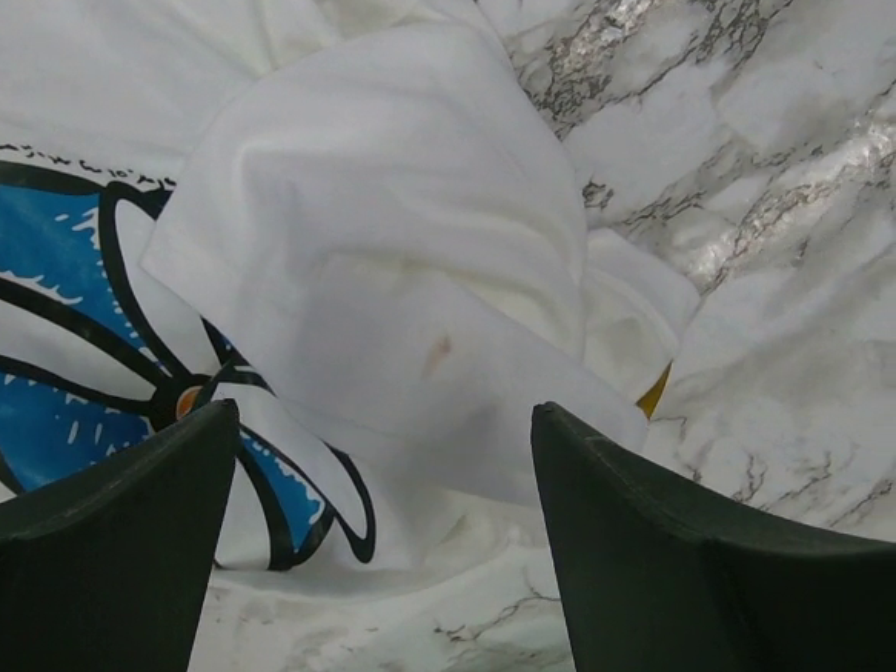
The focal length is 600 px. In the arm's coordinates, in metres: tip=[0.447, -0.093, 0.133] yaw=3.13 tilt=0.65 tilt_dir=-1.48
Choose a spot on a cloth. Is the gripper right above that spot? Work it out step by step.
Cloth: pixel (378, 242)
Spot straight below the gripper: (391, 389)
Offset right in the image: about -0.005 m
Offset up in the image: about 0.040 m
Image right, in the arm's axes = (cos(yaw), sin(yaw)) = (cos(3.13), sin(3.13)) = (-1.000, 0.012)
Image up, in the arm's axes = (-sin(yaw), cos(yaw)) = (-0.012, -1.000)
Move = offset right * image right + offset up * image up = -0.005 * (-1.000, 0.012) + 0.040 * (-0.012, -1.000) = (0.005, -0.040) m
Goal = tip + move = (0.447, -0.093) + (0.005, -0.040) = (0.452, -0.133) m
Length of the move = sqrt(0.005^2 + (-0.040)^2) = 0.040 m
Lined up (within 0.02 m)? 0.040 >= 0.02, so no
